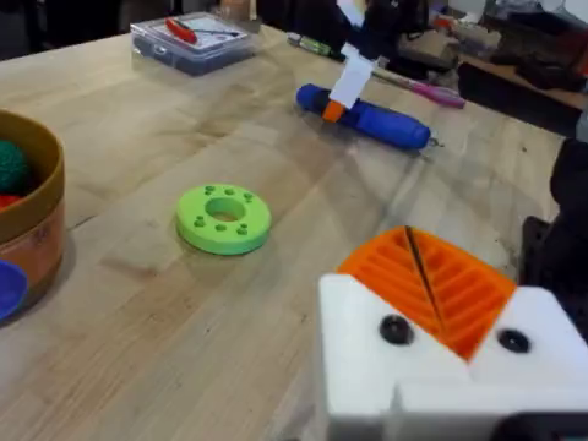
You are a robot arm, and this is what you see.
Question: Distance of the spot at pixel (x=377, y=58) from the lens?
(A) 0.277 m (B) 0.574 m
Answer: (B) 0.574 m

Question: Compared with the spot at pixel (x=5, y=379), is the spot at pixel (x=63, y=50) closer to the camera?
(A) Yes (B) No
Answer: (B) No

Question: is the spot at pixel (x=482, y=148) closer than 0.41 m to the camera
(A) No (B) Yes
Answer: (A) No

